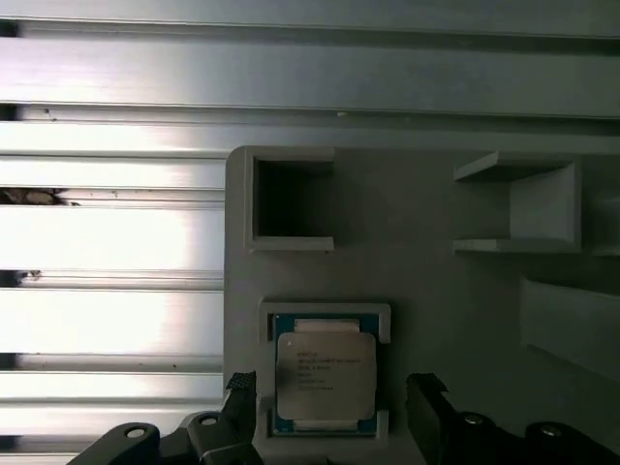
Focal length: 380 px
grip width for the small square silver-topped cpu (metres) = 0.04
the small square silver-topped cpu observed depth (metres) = 0.16
